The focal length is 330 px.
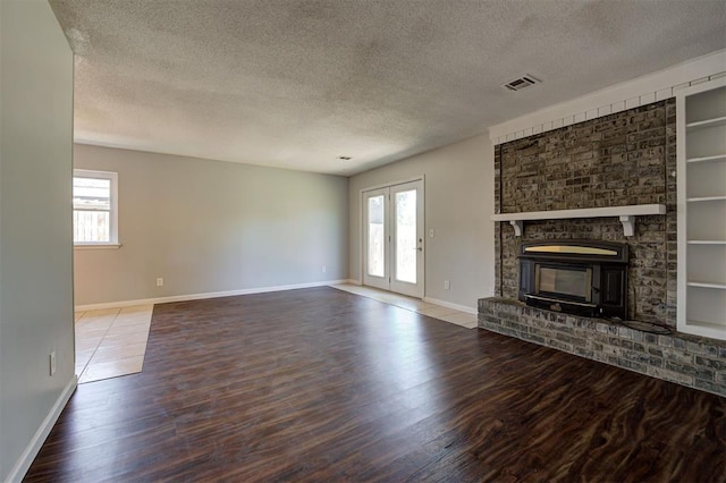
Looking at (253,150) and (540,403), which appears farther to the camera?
(253,150)

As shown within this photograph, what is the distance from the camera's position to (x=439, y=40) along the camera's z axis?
2.26 m

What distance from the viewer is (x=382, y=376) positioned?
8.57 feet

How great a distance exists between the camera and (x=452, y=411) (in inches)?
82.7

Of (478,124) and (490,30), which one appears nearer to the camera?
(490,30)

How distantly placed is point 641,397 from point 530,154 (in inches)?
103

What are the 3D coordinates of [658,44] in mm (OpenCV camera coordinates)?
(2127, -1417, 2342)

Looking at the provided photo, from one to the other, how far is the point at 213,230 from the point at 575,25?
5607 mm

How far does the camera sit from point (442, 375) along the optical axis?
8.59 ft

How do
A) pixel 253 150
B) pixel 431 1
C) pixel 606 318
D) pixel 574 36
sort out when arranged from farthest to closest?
pixel 253 150
pixel 606 318
pixel 574 36
pixel 431 1

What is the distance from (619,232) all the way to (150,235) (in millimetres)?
6280

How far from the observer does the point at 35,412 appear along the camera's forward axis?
1700 millimetres

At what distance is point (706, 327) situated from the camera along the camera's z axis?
255cm

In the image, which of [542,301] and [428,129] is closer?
[542,301]

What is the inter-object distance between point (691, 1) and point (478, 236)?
290cm

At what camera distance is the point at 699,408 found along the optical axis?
83.0 inches

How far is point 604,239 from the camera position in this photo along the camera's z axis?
317 centimetres

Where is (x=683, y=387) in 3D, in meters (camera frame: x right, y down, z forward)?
(2.37, 1.08, 2.41)

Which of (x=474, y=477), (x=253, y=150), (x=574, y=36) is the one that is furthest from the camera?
(x=253, y=150)

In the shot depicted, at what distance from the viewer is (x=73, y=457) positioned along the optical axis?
1.67 m

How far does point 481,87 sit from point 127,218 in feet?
17.5

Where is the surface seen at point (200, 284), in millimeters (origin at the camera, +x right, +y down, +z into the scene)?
(-2865, 749, 5727)

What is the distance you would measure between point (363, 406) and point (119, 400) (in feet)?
5.51
